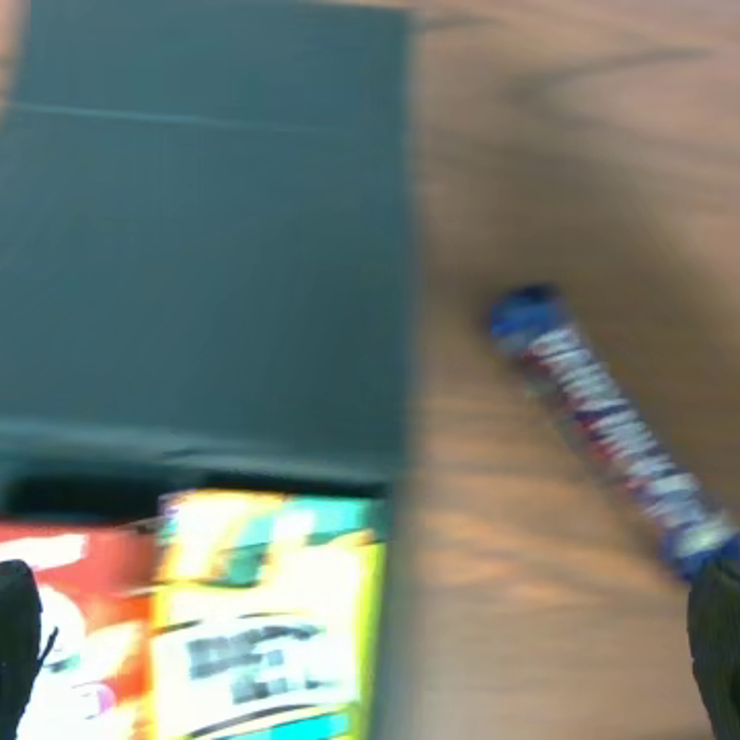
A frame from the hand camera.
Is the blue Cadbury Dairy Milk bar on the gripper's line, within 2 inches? No
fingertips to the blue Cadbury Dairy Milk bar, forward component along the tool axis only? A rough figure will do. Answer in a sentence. Ignoring sideways offset, the blue Cadbury Dairy Milk bar is ahead of the fingertips along the gripper's axis by 8 inches.
